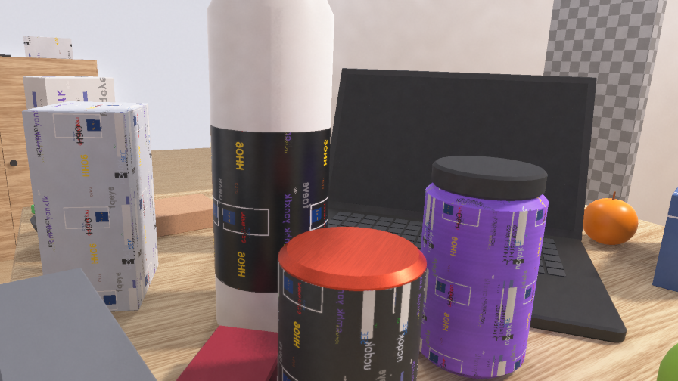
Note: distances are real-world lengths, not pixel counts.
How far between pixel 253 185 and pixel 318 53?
0.098 m

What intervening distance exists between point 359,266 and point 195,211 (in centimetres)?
39.8

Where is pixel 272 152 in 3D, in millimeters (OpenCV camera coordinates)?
(-44, -25, 311)

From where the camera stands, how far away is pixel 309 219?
13.21 inches

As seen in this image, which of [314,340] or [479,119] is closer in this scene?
[314,340]

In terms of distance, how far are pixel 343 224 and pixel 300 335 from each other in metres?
0.363

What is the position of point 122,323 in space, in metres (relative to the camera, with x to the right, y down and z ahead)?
(-0.167, 0.103, 0.363)

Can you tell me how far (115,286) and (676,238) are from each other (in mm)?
506

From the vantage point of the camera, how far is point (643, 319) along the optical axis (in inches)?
15.77

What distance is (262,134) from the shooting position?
1.009ft

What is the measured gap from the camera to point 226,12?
295 mm

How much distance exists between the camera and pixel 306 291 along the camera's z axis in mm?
208

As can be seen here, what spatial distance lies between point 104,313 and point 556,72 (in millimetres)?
1962

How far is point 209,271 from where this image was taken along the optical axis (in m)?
0.461

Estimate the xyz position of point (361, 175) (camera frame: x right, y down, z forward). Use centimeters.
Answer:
(3.0, -2.1, 64.2)

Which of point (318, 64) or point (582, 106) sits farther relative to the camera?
point (582, 106)

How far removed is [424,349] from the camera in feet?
1.068

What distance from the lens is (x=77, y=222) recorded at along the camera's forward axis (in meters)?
0.357

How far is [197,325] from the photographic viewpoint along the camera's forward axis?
1.198 feet

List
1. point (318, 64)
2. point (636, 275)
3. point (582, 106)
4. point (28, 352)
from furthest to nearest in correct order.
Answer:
1. point (582, 106)
2. point (636, 275)
3. point (318, 64)
4. point (28, 352)

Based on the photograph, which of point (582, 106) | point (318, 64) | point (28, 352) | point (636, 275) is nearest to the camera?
point (28, 352)

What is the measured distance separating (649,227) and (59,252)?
71.0cm

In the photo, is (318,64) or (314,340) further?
(318,64)
